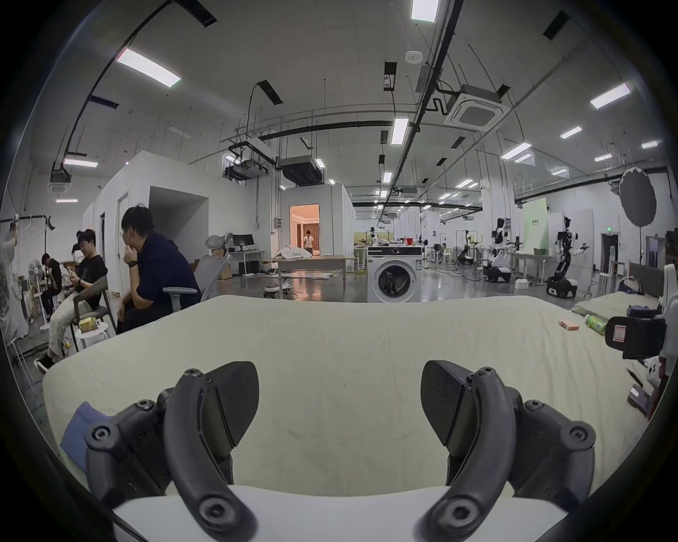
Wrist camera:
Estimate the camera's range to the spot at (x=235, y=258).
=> Depth: 564.6 cm.
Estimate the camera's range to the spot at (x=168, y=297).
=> Depth: 91.9 cm.
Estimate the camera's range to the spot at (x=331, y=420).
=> Depth: 28.8 cm.
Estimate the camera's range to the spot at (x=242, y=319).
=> Depth: 75.7 cm.
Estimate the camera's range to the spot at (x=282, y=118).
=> Depth: 503.1 cm.
